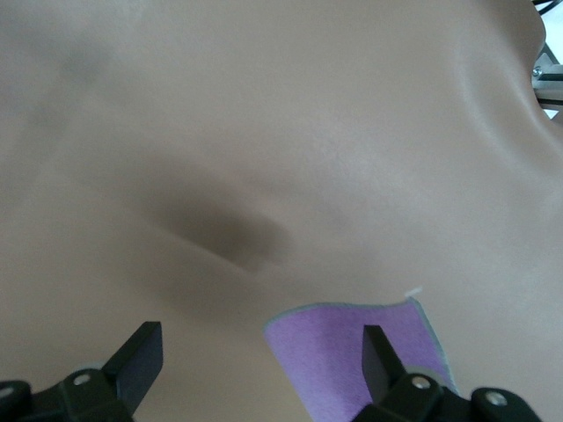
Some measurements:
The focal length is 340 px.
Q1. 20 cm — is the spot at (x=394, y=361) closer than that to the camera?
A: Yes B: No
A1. A

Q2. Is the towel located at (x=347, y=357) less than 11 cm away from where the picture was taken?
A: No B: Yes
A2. A

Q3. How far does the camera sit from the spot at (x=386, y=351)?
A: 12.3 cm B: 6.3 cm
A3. A

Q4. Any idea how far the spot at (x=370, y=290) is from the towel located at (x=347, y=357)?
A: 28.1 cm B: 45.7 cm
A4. A

